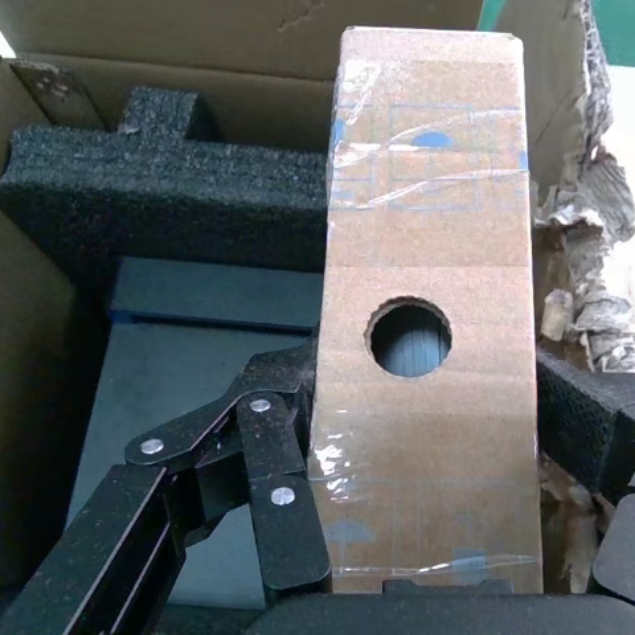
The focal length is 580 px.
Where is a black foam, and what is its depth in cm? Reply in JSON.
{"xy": [144, 192], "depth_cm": 34.0}
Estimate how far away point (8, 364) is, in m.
0.373
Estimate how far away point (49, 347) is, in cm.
41.6
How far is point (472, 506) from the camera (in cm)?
11.8
